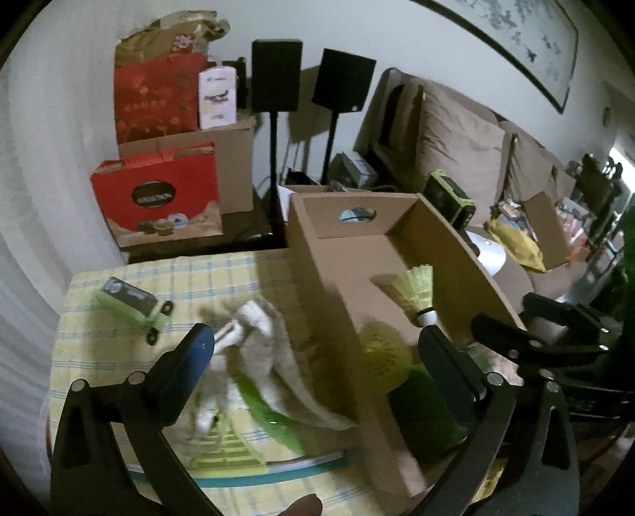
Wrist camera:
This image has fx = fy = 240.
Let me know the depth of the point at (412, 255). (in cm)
The point at (412, 255) sits about 40.8 centimeters away.
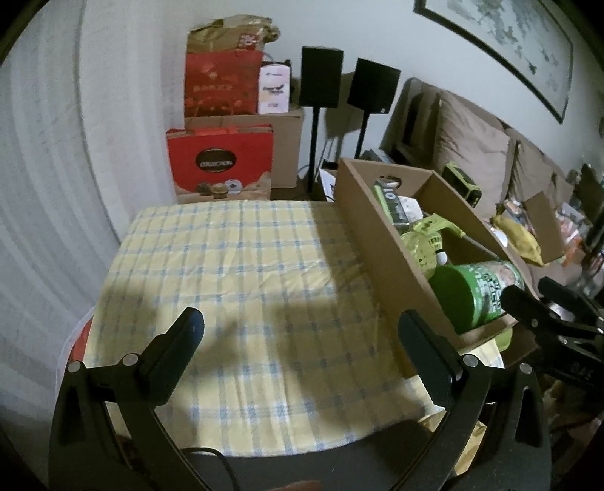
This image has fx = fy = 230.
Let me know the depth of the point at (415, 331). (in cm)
The point at (415, 331) sits about 8.5 centimeters away.
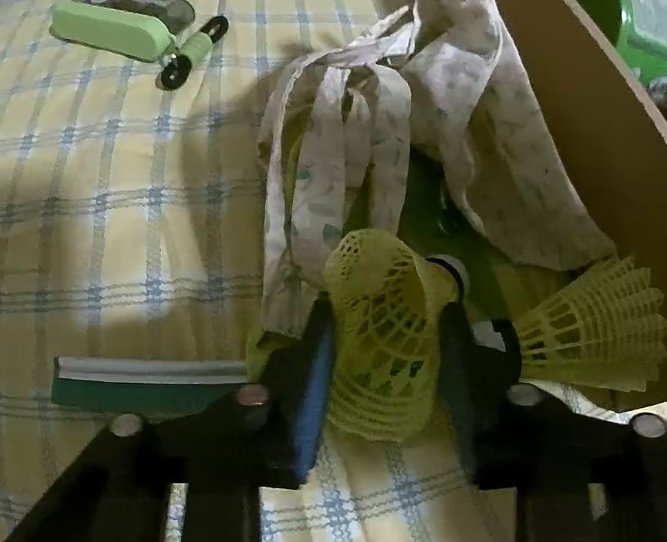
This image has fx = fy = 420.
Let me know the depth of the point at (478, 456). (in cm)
The point at (478, 456) sits about 6.9 centimeters away.
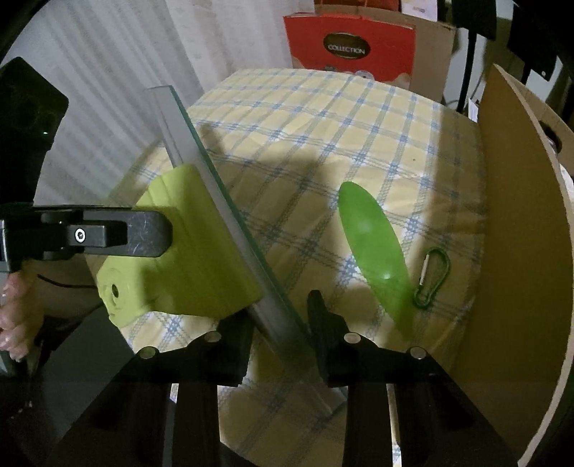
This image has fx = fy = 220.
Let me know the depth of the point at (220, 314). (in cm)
The point at (220, 314) sits about 8.9 centimeters away.
